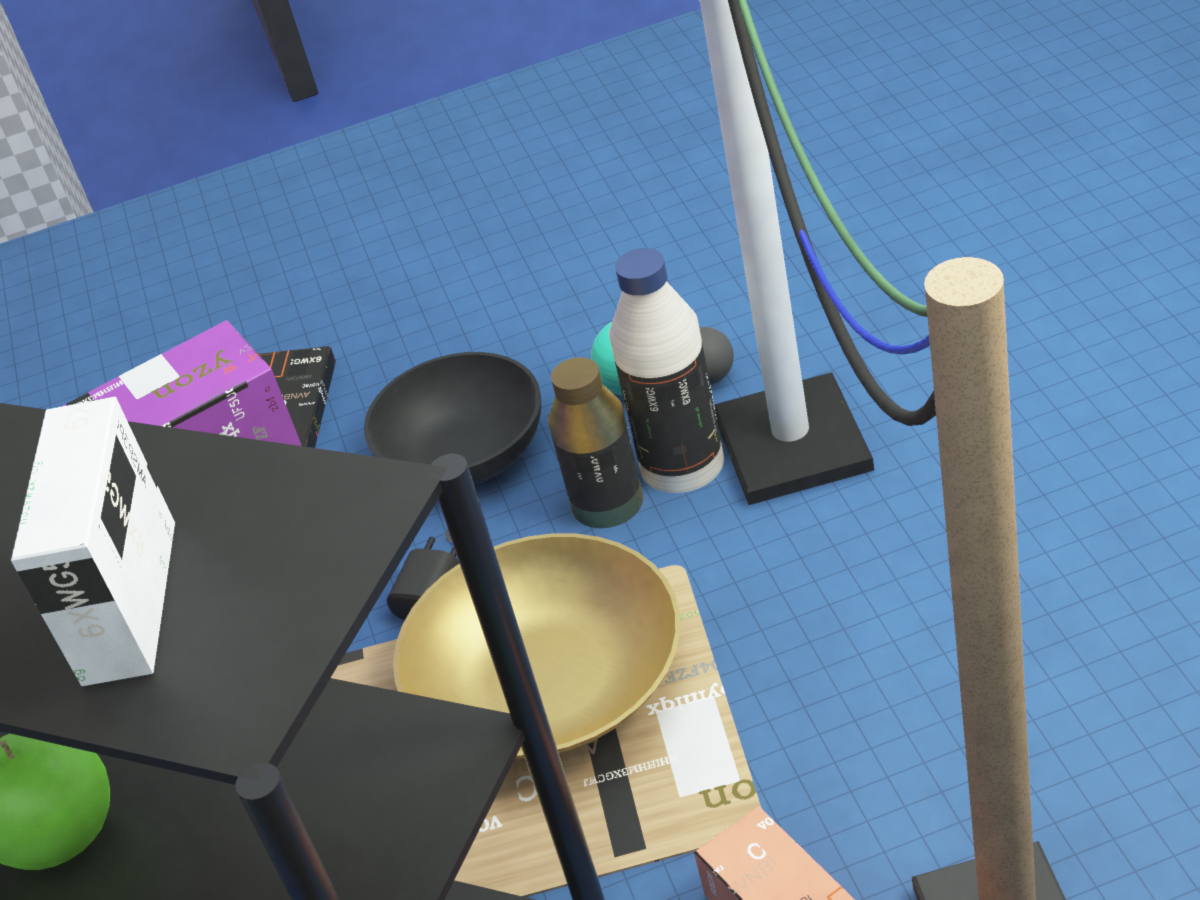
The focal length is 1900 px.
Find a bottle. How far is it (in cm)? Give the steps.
Pixel: (663, 377)
Endpoints: (619, 378), (705, 361)
Apparent span = √((705 − 619)² + (378 − 361)²) = 88 px
Real span ≈ 5.4 cm
Distance = focal length × real span / apparent span = 1900 × 5.4 / 88 = 116.6 cm
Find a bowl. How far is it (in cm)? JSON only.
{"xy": [457, 412], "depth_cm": 132.5}
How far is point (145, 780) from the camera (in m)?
0.91
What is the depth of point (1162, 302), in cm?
128.5
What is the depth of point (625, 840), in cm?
103.9
